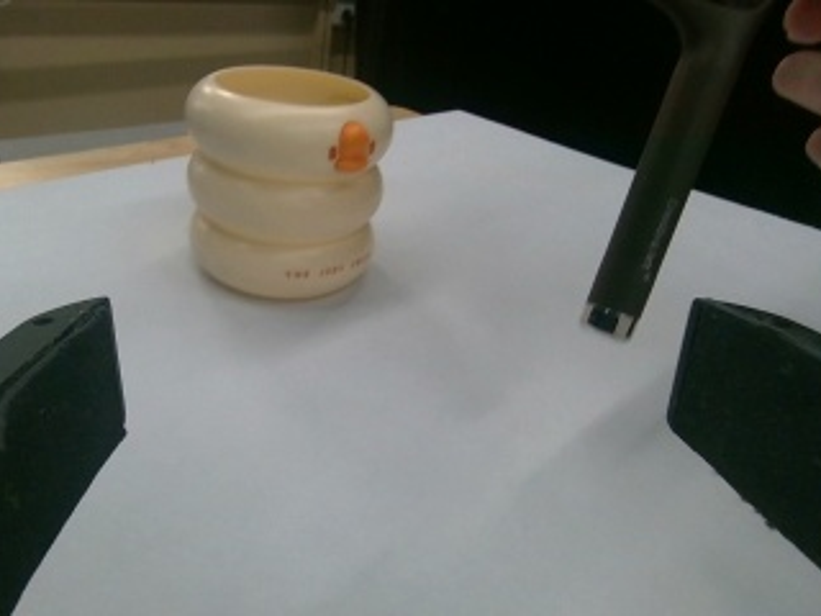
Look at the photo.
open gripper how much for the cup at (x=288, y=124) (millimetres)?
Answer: 95 millimetres
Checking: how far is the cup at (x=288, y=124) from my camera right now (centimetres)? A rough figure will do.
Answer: 24 centimetres
